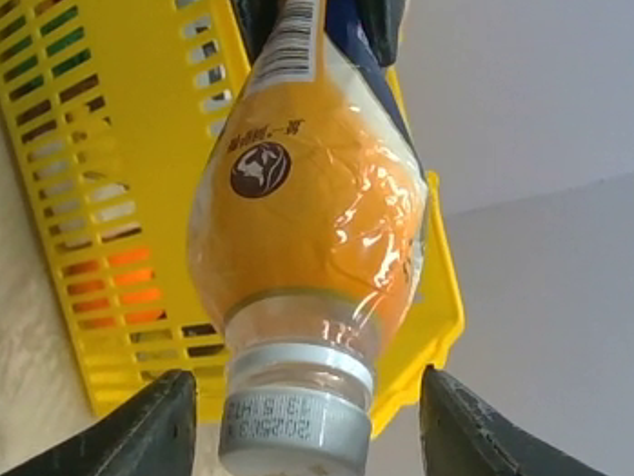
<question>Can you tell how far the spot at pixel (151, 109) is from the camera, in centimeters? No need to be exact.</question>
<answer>Roughly 47 cm from the viewpoint.</answer>
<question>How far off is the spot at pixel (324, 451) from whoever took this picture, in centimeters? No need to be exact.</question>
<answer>13 cm or so.</answer>
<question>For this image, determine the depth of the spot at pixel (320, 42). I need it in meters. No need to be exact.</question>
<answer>Maybe 0.17 m.</answer>
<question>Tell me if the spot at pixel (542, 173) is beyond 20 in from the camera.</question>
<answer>yes</answer>
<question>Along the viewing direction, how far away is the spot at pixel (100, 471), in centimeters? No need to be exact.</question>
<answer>Close to 9 cm.</answer>
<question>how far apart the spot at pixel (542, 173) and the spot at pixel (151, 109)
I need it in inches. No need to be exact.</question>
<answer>Best guess: 23 in.</answer>
